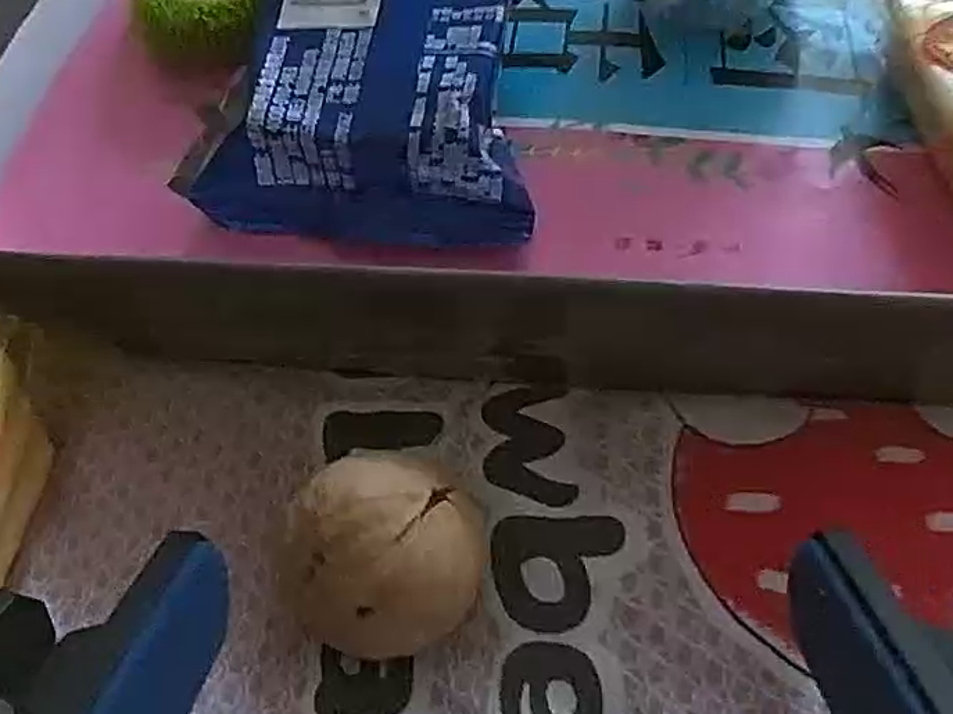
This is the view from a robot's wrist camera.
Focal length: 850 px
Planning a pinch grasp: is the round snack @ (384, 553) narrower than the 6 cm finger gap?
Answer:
yes
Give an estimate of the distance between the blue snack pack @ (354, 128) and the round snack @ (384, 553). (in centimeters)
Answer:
7.8 cm
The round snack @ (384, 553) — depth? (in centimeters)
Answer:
11.6 cm
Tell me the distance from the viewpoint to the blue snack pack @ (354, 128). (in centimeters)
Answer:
15.2 cm
